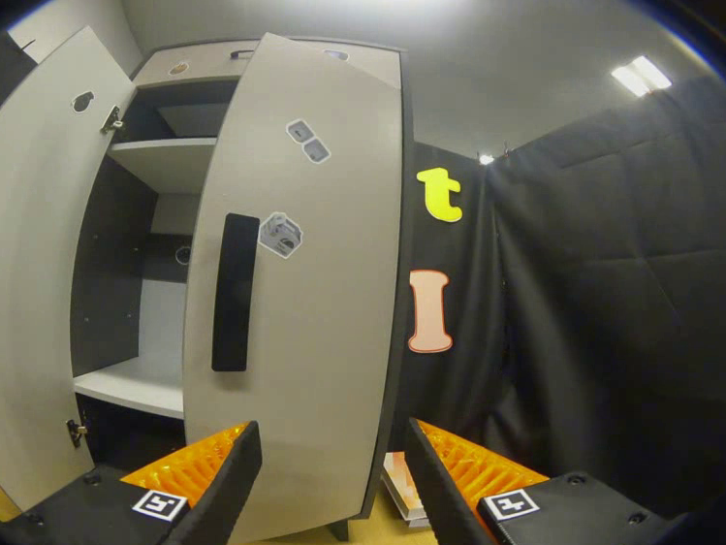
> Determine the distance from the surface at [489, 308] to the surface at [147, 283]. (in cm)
Approximately 109.3cm.
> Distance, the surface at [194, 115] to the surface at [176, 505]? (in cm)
Approximately 75.3cm.
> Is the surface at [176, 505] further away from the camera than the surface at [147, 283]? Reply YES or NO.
NO.
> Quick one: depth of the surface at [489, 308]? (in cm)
Approximately 108.6cm.
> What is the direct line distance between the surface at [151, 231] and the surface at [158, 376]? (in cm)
Approximately 37.4cm.
